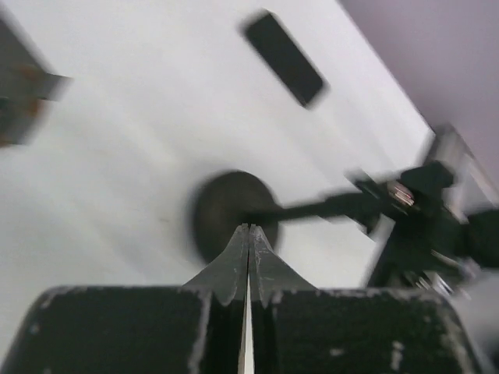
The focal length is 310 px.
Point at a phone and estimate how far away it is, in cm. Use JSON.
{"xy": [266, 34], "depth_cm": 43.2}
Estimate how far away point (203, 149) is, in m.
0.342
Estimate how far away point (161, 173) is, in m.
0.311
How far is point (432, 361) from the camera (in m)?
0.030
